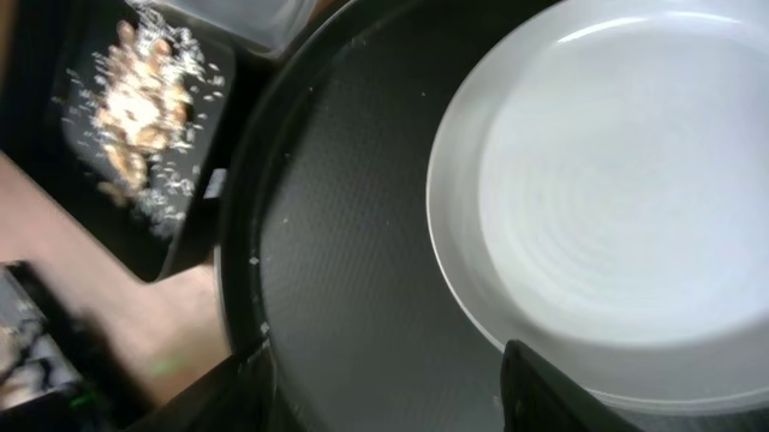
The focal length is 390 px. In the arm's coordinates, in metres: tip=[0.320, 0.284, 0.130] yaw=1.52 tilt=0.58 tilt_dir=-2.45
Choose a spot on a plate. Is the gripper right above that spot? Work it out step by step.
Plate: pixel (598, 173)
Where the gripper would land: (476, 277)
Gap right in the image: about 0.058 m
Gap up in the image: about 0.055 m
Image right, in the arm's axes = (cos(yaw), sin(yaw)) = (cos(1.52), sin(1.52)) = (0.051, 0.999)
Image up, in the arm's axes = (-sin(yaw), cos(yaw)) = (-0.999, 0.051)
Move = gap right * image right + gap up * image up = 0.058 * (0.051, 0.999) + 0.055 * (-0.999, 0.051) = (-0.052, 0.061) m
Target = tip + move = (0.320, 0.284) + (-0.052, 0.061) = (0.268, 0.345) m
Distance to move = sqrt((-0.052)^2 + 0.061^2) = 0.080 m
Lined up (within 0.02 m)? 0.080 >= 0.02, so no
